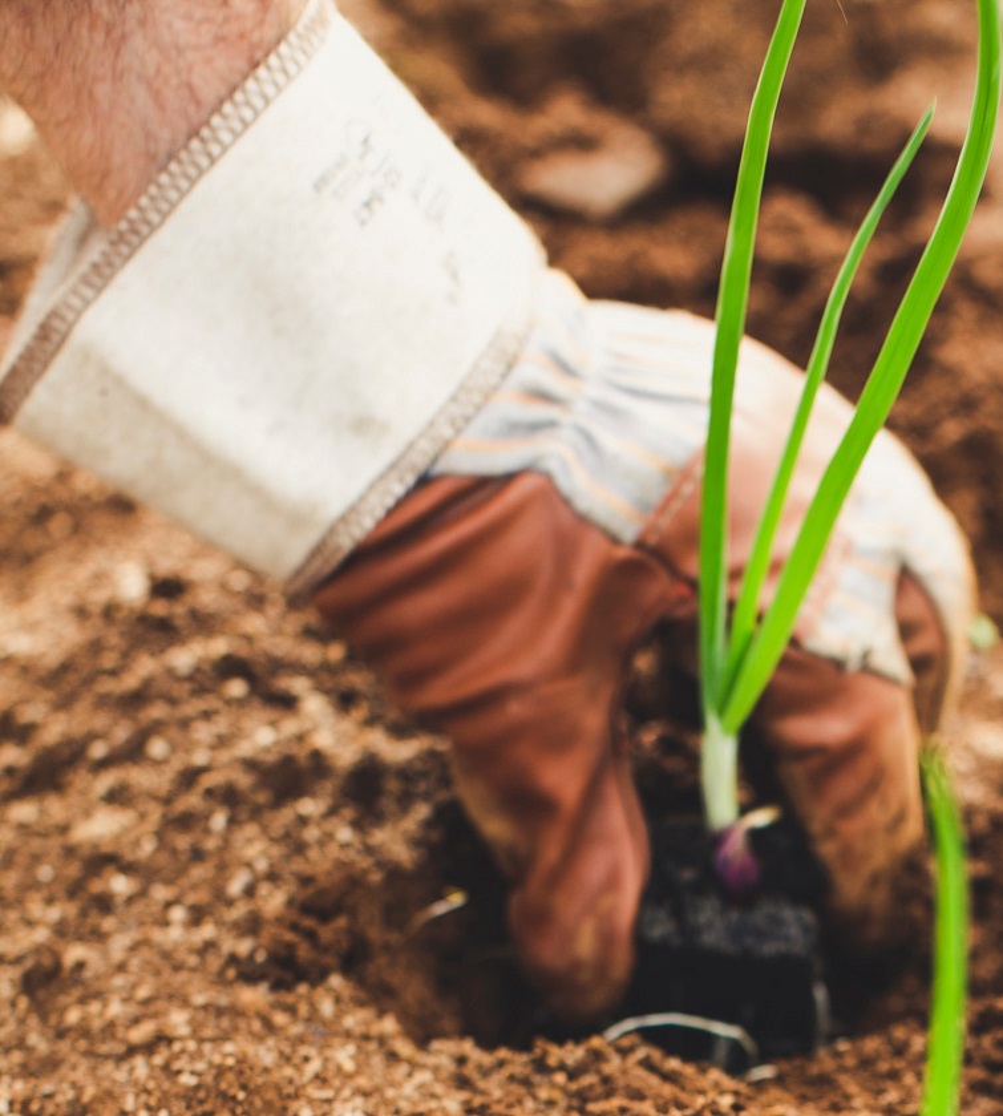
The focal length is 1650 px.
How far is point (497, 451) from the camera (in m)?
0.37
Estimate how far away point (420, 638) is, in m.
0.38
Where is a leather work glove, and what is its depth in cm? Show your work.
Pixel: (587, 598)
Edges: (492, 401), (869, 943)
Size in the image = √((869 − 492)² + (943 − 401)²) = 660 px
Actual size ≈ 15.5 cm
Depth = focal length × actual size / size in the image = 1650 × 15.5 / 660 = 38.8 cm
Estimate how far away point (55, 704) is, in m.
0.46
